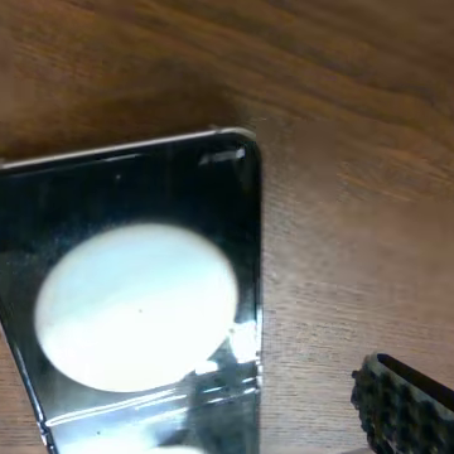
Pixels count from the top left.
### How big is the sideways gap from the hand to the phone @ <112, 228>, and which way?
Looks like 0.014 m to the left.

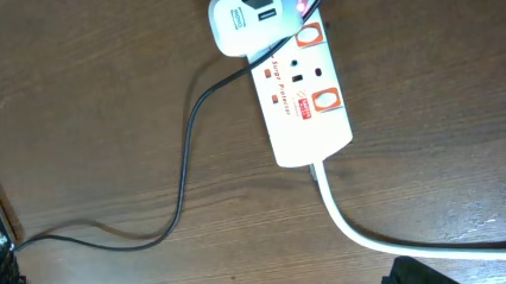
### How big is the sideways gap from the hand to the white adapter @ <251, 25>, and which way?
Looks like 0.032 m to the right.

